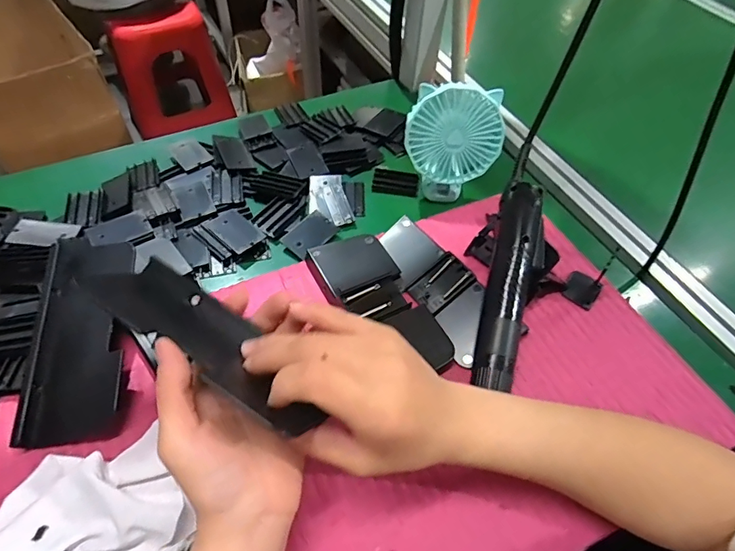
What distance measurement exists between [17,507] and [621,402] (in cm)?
46.6

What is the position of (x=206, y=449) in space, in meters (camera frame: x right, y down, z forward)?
(-0.085, 0.093, 0.242)

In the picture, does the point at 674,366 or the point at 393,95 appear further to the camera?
the point at 393,95

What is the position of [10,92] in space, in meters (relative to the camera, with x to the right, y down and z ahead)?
(-0.928, -0.476, 1.184)

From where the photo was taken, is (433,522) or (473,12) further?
(473,12)

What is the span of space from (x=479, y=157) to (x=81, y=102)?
128.5 centimetres

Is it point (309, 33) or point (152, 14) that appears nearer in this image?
point (309, 33)

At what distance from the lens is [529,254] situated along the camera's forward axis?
393 millimetres

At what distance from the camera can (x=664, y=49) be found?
41.30 inches

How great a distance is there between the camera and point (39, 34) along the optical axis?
1.565 meters

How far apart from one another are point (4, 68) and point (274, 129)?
155.4cm

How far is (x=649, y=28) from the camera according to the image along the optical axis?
106.6 centimetres

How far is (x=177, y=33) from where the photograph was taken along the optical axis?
1457 mm

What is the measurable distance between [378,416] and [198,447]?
0.322 feet

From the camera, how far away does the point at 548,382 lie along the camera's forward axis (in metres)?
0.390

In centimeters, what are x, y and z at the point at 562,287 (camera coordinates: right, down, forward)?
(19.0, 1.2, 43.8)

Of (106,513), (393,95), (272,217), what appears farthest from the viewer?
(393,95)

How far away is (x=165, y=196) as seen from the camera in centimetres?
49.4

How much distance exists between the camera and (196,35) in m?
1.494

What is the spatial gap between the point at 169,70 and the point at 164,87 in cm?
7.1

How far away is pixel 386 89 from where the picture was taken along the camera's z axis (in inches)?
25.70

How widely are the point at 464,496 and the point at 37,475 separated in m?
0.308

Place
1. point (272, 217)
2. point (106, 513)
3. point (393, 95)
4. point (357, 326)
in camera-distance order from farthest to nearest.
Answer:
point (393, 95)
point (272, 217)
point (106, 513)
point (357, 326)
